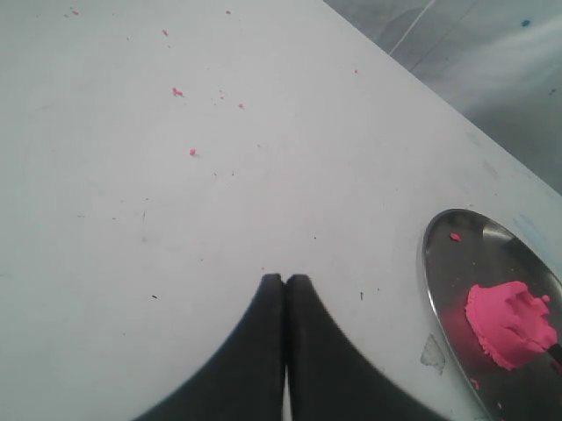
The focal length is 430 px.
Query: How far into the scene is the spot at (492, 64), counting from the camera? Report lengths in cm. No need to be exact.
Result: 74 centimetres
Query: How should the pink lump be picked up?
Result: Gently, as it may be soft
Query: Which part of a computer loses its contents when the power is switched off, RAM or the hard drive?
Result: RAM
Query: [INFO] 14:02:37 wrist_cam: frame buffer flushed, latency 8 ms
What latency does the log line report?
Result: 8 ms
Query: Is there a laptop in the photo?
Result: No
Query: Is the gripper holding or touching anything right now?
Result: No, nothing that can be seen
